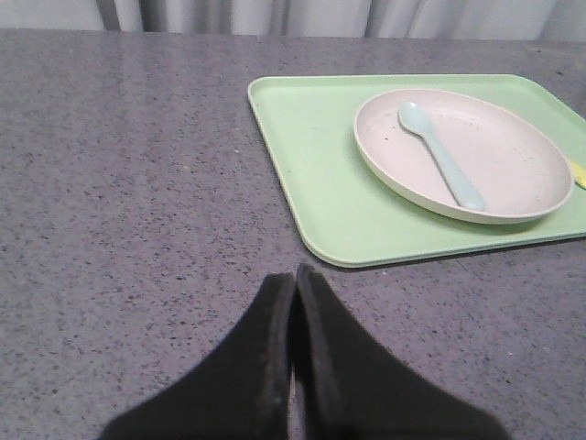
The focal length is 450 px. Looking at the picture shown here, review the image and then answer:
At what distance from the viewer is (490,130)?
47.2 centimetres

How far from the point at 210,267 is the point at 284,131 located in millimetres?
181

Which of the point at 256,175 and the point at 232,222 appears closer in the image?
the point at 232,222

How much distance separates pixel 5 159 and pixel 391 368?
0.388 meters

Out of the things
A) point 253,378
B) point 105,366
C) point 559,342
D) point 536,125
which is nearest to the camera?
point 253,378

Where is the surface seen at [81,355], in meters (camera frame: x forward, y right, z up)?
(0.255, -0.119, -0.088)

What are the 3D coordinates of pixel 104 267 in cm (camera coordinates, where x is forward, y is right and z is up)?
(30.1, -12.6, -4.5)

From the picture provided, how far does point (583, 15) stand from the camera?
28.85 inches

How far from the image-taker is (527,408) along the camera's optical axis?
0.264 m

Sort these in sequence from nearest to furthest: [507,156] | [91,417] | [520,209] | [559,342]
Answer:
1. [91,417]
2. [559,342]
3. [520,209]
4. [507,156]

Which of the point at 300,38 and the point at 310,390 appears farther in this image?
the point at 300,38

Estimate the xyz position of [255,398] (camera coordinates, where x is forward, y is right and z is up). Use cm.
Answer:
(6.6, -0.5, -2.9)

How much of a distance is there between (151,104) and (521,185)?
0.362 metres

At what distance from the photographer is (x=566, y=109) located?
1.753 feet

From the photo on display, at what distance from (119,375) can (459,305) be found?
22.2 cm

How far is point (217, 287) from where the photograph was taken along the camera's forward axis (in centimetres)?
30.0

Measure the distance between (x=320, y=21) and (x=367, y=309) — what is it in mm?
462

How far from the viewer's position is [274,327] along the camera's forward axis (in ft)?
0.293

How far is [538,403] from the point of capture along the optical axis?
10.52 inches

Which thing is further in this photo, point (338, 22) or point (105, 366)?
point (338, 22)

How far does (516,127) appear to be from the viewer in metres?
0.459

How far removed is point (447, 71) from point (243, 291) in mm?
445

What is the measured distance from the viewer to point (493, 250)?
1.176ft
